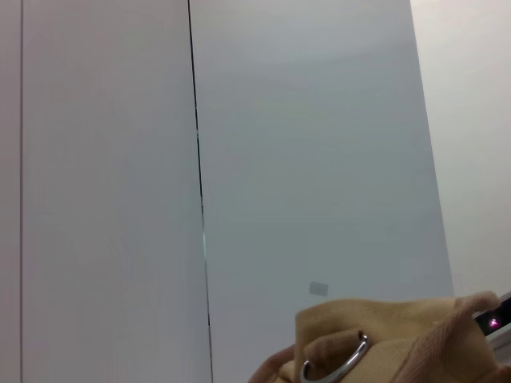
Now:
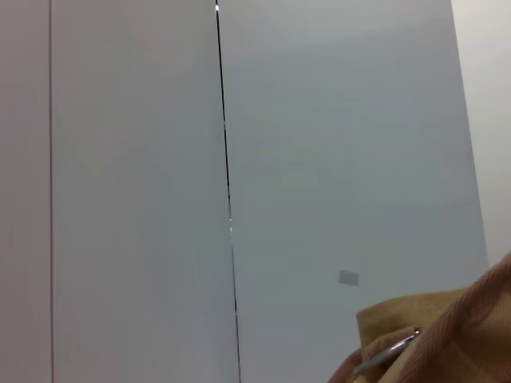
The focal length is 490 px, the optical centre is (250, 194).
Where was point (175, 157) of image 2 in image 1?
[148, 168]
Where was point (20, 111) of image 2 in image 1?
out of view
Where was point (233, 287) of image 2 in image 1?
[205, 297]
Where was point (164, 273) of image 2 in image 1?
[134, 283]
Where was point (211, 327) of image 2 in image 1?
[181, 337]
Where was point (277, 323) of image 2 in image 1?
[247, 333]
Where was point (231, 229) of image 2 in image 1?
[203, 239]
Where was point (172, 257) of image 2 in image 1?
[143, 267]
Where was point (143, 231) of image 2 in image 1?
[114, 241]
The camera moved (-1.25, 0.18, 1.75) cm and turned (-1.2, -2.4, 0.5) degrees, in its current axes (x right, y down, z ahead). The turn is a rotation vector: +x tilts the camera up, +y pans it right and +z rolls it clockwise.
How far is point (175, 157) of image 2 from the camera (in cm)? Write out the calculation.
Match in image 1: (148, 168)
Lens distortion: small
Without the rotation = (148, 168) rotated by (1.2, 2.4, -0.5) degrees = (169, 159)
Shift in x = 169 - 175 = -6 px, too small to triangulate
Estimated depth ≈ 73.6 cm
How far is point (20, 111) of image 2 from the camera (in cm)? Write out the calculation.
Match in image 1: out of view, so can't triangulate
Estimated depth ≈ 47.7 cm
